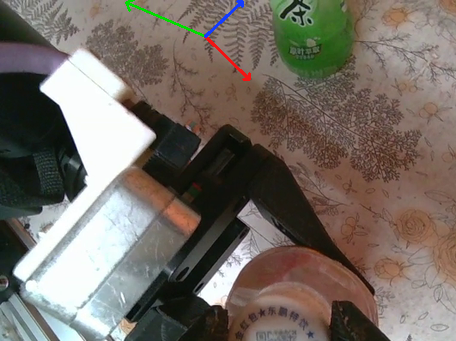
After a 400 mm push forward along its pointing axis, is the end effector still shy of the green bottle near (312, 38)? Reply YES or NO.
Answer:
NO
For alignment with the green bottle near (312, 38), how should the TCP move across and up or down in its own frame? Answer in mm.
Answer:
right: 25, up: 74
